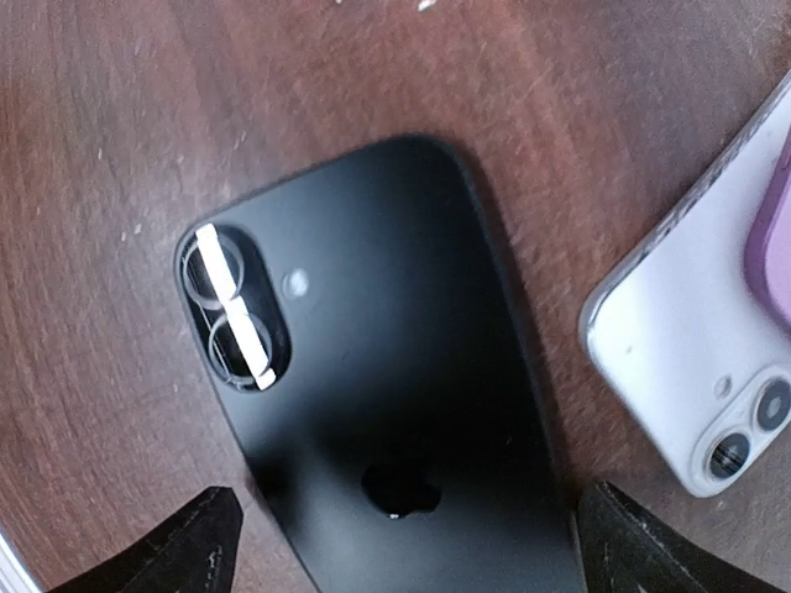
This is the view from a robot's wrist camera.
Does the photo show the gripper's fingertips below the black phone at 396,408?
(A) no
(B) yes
B
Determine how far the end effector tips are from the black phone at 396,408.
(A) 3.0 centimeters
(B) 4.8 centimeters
A
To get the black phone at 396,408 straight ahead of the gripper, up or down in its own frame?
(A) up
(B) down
A
